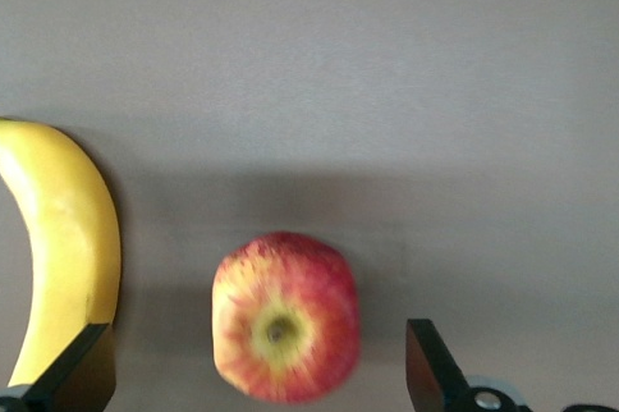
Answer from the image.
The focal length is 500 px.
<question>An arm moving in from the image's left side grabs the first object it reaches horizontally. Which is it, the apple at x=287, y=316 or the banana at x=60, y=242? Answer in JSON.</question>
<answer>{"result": "the banana"}</answer>
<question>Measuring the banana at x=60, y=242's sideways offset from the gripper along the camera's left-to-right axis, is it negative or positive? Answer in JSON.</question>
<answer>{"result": "negative"}</answer>
